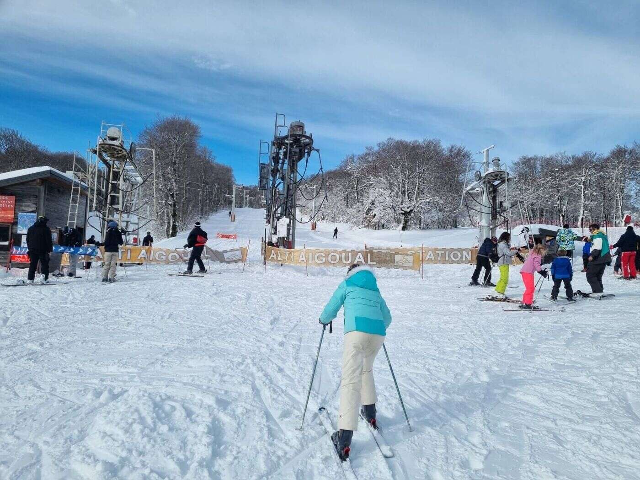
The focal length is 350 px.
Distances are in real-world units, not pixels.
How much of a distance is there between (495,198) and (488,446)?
17.7 meters

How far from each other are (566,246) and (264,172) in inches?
522

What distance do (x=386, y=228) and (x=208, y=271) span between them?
33.9 metres

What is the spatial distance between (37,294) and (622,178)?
5583 cm

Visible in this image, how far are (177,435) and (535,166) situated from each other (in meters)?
56.6

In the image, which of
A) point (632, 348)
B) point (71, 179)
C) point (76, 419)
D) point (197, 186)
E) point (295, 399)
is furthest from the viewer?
point (197, 186)

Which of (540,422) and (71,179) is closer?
(540,422)

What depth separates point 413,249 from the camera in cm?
1549

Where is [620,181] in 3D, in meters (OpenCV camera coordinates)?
(36.39, -7.11, 42.69)

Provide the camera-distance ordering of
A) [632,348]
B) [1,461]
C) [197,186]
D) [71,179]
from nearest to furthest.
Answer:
[1,461] → [632,348] → [71,179] → [197,186]

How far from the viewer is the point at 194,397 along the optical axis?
11.5ft

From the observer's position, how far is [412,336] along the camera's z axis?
6.14m

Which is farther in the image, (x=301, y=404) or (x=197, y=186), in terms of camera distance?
(x=197, y=186)

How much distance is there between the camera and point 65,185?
62.1 ft

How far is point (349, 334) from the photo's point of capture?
298cm

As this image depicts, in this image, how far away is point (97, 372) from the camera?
409cm

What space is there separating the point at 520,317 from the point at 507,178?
37.3 feet

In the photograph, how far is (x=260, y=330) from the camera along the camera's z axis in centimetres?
629

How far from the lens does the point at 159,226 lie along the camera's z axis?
122 feet

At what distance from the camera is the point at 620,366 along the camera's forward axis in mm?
4676

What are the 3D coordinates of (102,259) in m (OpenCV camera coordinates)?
(-9.11, 0.81, 14.74)

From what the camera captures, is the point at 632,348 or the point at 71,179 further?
the point at 71,179

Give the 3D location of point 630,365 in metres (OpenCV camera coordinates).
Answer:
(4.16, 1.68, 4.73)
